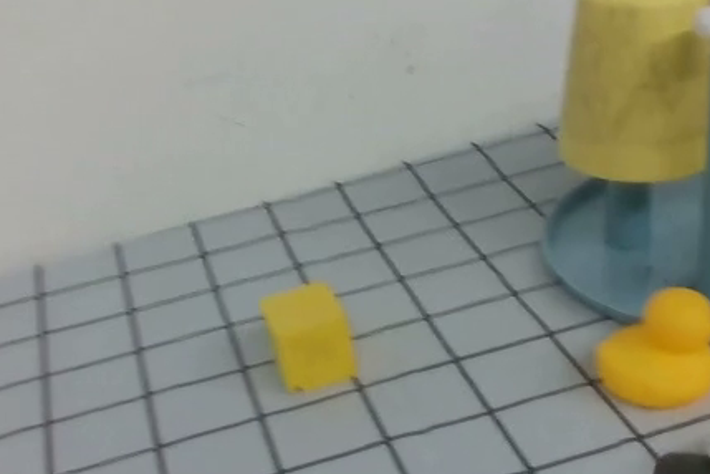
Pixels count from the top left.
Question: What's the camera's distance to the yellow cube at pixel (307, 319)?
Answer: roughly 46.8cm

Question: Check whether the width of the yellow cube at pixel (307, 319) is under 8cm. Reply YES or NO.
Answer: YES

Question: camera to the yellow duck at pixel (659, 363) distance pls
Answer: roughly 41.9cm

